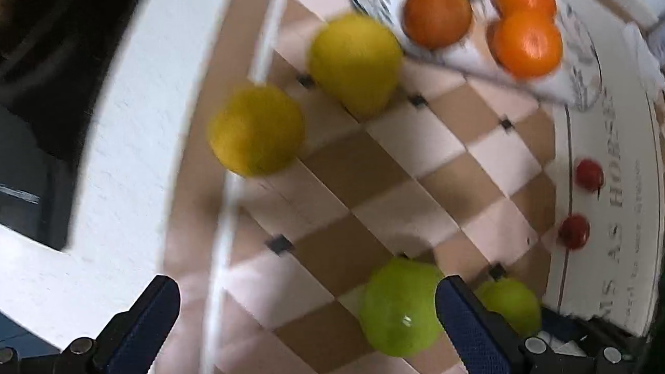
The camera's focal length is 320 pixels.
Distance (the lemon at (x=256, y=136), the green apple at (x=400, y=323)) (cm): 12.4
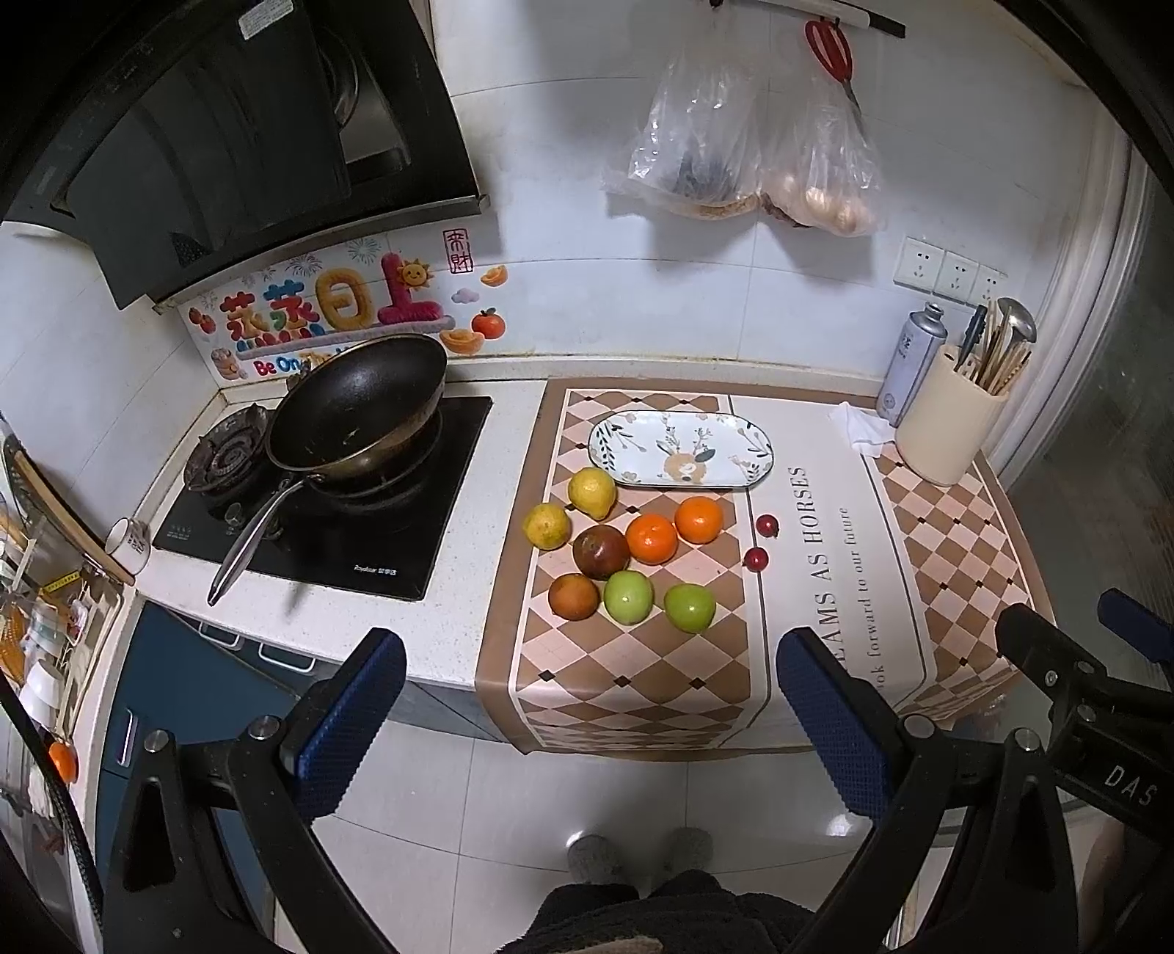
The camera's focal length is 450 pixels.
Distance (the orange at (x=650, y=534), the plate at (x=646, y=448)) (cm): 18.3
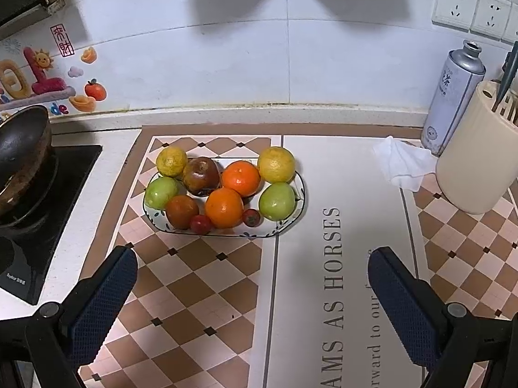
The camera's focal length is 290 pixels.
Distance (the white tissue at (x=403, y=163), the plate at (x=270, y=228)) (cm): 28.4
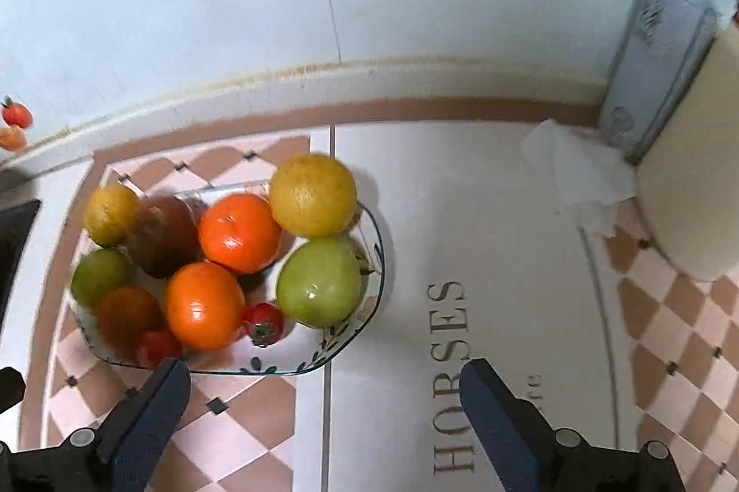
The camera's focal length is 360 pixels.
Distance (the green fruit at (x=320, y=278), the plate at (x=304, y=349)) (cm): 5.6
